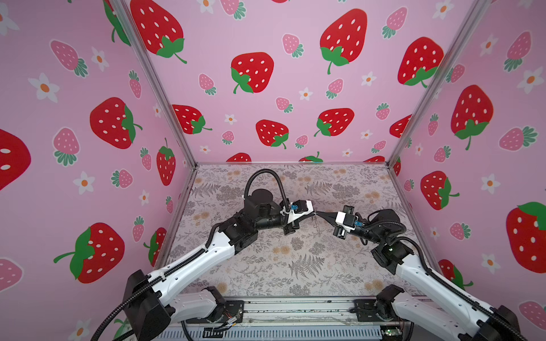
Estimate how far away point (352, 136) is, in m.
1.138
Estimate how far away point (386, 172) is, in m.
1.211
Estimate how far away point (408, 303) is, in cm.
60.9
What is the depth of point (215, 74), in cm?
89.4
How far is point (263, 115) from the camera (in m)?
1.039
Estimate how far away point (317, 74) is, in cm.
89.5
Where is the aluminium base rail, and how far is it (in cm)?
(318, 318), 74.6 cm
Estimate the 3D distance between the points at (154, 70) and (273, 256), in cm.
92.1
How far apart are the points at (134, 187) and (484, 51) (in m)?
1.317
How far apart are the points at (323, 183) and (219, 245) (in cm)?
76.4
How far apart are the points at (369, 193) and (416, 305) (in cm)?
60.1
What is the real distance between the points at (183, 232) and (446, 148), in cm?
119.6
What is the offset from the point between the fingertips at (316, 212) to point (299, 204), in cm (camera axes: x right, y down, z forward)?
-6.2, -3.8, -11.5
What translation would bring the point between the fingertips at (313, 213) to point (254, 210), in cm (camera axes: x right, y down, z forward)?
-16.8, -3.0, -14.3
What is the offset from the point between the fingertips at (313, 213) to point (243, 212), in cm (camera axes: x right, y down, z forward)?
-20.4, -1.8, -10.2
